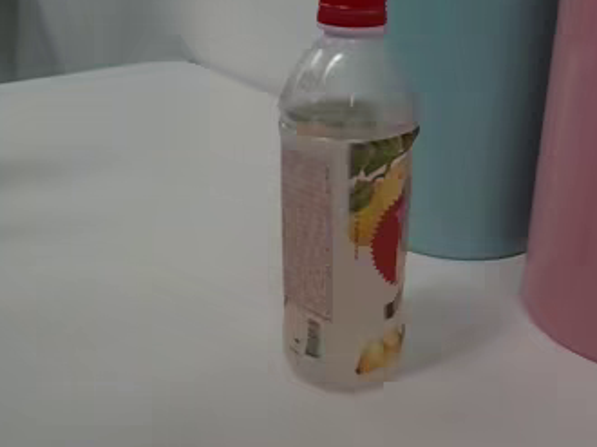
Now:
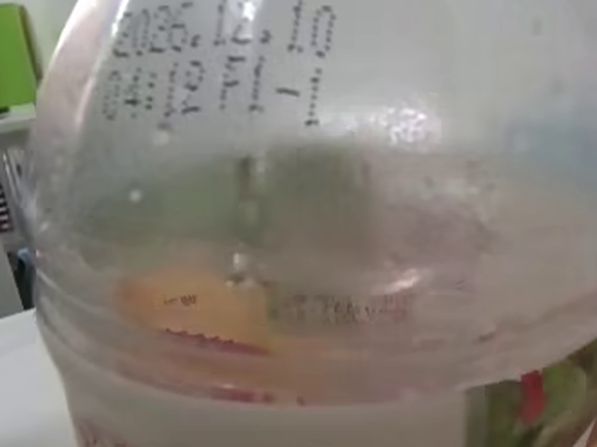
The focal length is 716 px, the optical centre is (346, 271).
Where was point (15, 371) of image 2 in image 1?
out of view
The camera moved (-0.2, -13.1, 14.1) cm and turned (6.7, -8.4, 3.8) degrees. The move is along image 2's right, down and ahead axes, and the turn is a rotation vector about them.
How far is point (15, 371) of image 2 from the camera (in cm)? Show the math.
Match in image 1: out of view, so can't triangulate
Depth ≈ 67.4 cm
